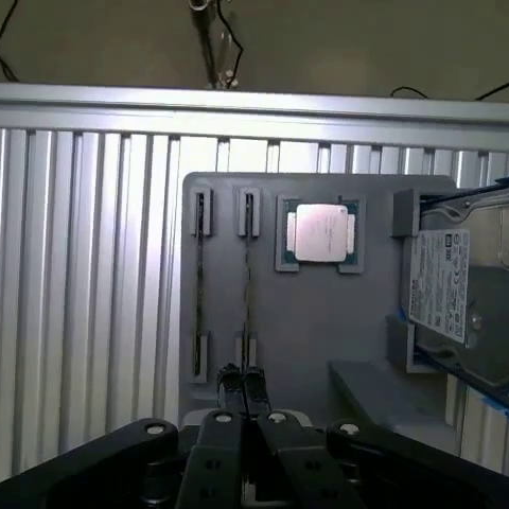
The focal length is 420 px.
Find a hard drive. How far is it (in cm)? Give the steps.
Position in the image: (474, 306)
Edges: (474, 193), (474, 385)
Span in pixels = 385 − 193 = 192 px
Actual span ≈ 10.0 cm
Distance = focal length × actual span / span in pixels = 420 × 10.0 / 192 = 21.9 cm
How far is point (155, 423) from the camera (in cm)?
10.2
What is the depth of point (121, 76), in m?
1.179
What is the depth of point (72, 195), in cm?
34.5
